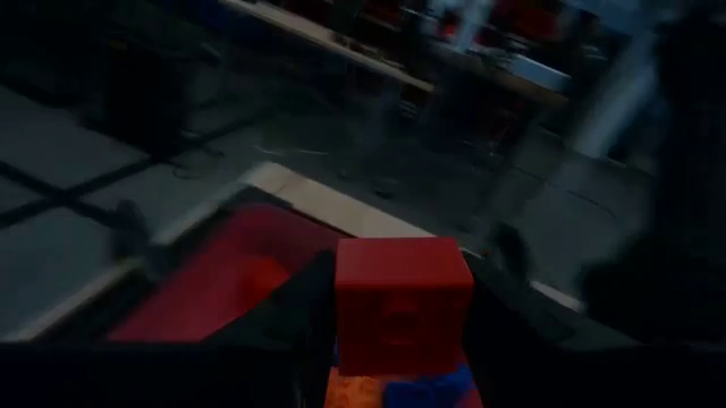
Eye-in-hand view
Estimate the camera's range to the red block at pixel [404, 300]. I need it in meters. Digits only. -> 0.09
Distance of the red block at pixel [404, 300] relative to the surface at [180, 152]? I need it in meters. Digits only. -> 2.27
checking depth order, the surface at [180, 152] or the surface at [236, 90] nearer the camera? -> surface at [180, 152]
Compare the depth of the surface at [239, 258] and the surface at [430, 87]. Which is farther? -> surface at [430, 87]
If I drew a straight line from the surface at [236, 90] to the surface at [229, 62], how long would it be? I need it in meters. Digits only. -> 0.35
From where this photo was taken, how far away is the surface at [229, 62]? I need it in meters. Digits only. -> 3.32
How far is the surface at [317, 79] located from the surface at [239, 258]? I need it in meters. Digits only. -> 3.41
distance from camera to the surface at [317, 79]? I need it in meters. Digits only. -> 3.46
